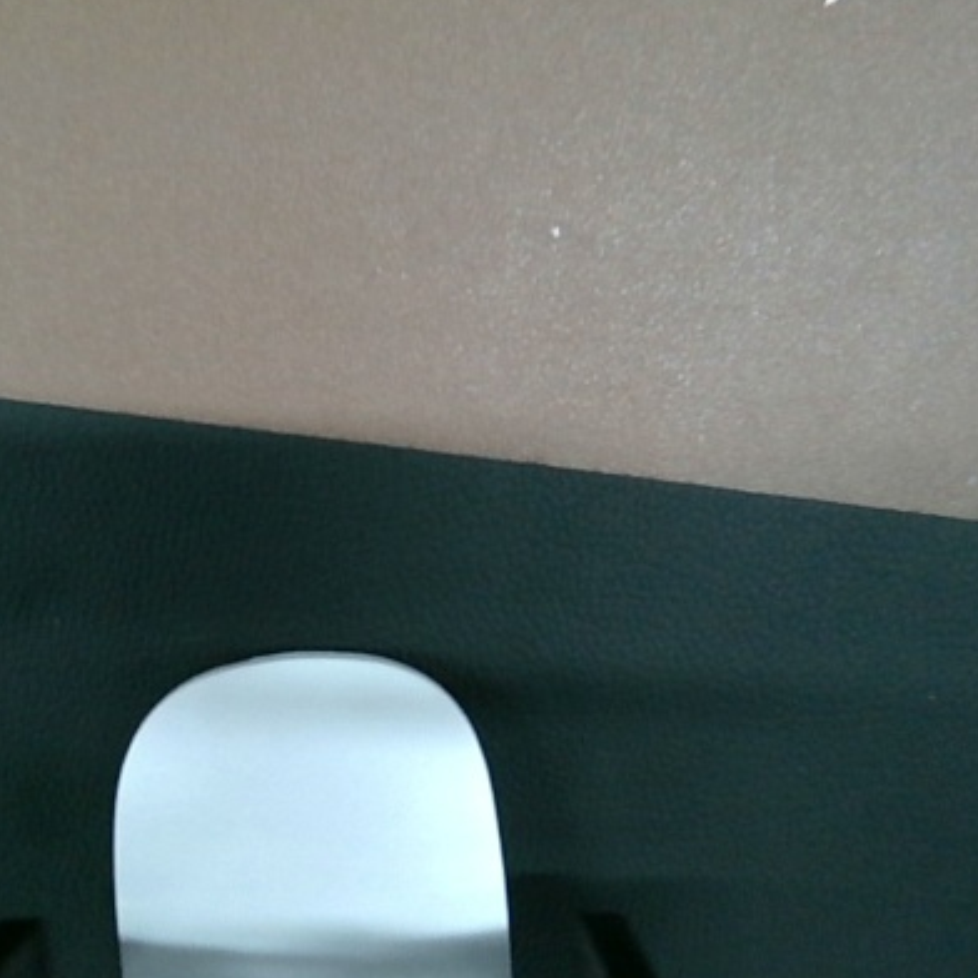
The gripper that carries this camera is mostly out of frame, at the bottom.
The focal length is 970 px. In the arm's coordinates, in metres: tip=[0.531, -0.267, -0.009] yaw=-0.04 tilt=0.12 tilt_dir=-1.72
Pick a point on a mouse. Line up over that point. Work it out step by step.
Mouse: at (310, 886)
Where the gripper would land: (316, 940)
Error right in the image ≈ 0.001 m
Error up in the image ≈ 0.021 m
Image right, in the arm's axes = (cos(yaw), sin(yaw)) = (cos(-0.04), sin(-0.04)) = (0.999, -0.040)
Image up, in the arm's axes = (-sin(yaw), cos(yaw)) = (0.040, 0.999)
Move = error right × image right + error up × image up = 0.001 × (0.999, -0.040) + 0.021 × (0.040, 0.999) = (0.002, 0.021) m
New position = tip + move = (0.531, -0.267) + (0.002, 0.021) = (0.533, -0.246) m
Length of the move = √(0.002² + 0.021²) = 0.021 m
Lined up already (within 0.02 m)? 0.021 ≥ 0.02, so no
